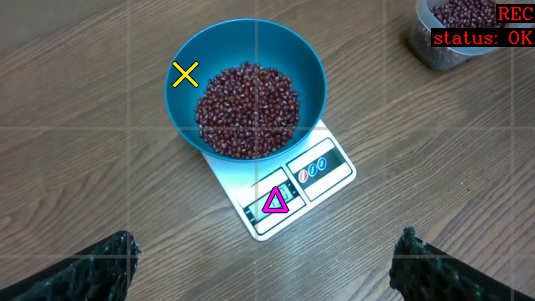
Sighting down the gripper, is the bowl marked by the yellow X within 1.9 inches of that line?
No
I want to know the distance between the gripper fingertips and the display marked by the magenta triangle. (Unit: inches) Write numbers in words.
Nine inches
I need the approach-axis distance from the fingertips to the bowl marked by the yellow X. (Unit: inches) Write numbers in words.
Ten inches
